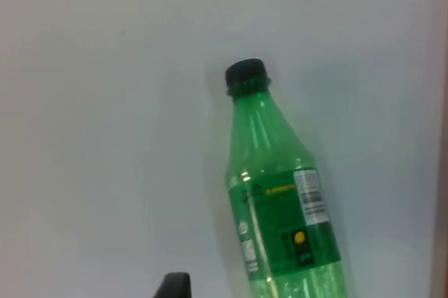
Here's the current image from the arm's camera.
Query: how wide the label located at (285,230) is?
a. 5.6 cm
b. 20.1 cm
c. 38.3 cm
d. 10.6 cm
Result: a
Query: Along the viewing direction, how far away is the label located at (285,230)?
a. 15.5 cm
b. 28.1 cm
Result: b
